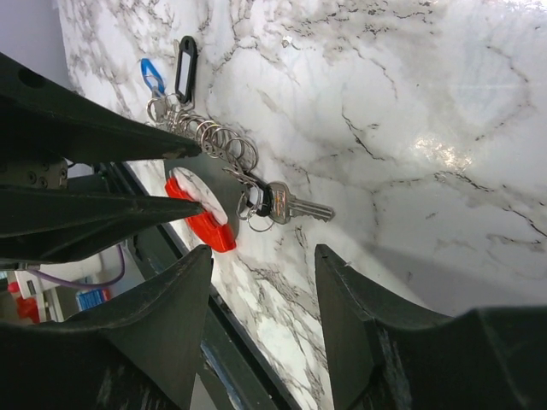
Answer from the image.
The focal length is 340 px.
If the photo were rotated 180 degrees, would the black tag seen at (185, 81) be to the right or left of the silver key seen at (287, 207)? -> right
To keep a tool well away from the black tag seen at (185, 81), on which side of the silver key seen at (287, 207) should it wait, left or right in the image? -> right
